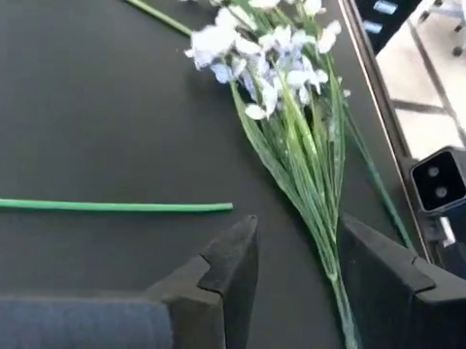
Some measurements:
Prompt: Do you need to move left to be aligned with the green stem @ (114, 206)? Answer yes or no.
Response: yes

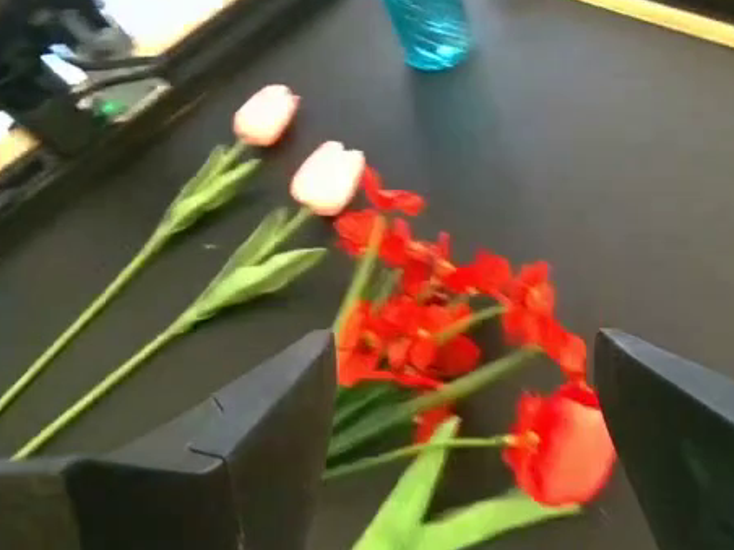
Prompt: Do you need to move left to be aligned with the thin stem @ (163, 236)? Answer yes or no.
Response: yes

